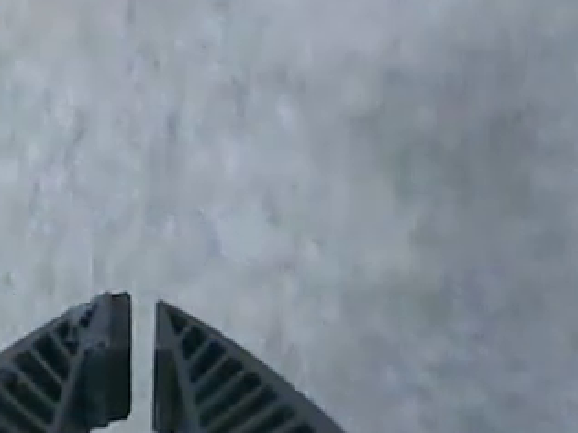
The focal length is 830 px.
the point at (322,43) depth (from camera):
13 in
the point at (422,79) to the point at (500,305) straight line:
4 in
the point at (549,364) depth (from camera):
13 in
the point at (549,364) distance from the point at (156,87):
7 in
